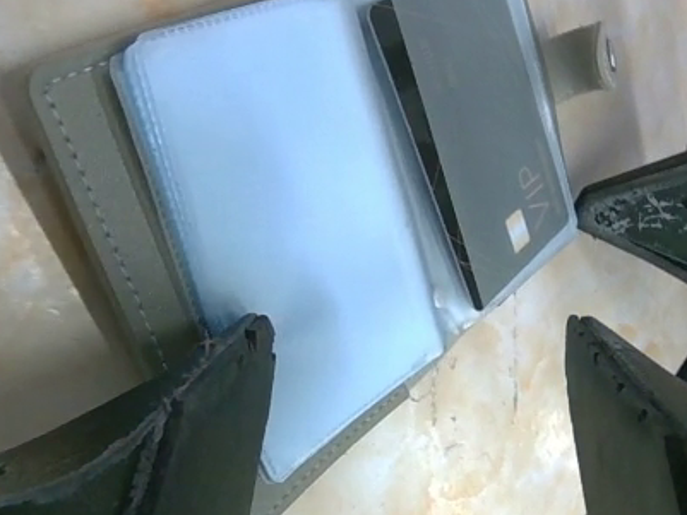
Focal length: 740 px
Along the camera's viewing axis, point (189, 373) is 0.111m out.
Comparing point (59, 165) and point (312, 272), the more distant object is point (312, 272).
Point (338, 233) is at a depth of 0.169m.
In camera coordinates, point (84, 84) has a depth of 0.131m.
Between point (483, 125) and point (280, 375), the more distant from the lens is point (483, 125).
